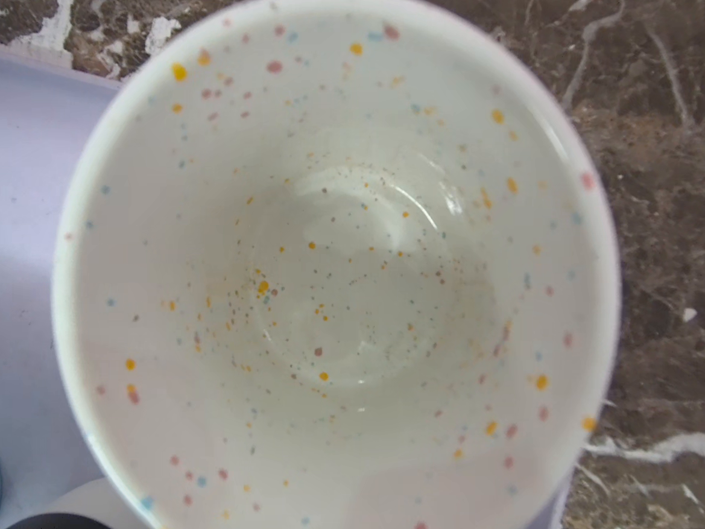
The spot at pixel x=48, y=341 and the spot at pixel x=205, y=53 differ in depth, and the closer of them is the spot at pixel x=205, y=53.
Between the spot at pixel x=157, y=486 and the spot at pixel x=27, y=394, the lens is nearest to the spot at pixel x=157, y=486.
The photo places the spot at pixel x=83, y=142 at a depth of 16.1 centimeters.
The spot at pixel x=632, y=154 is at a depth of 15.6 centimeters.
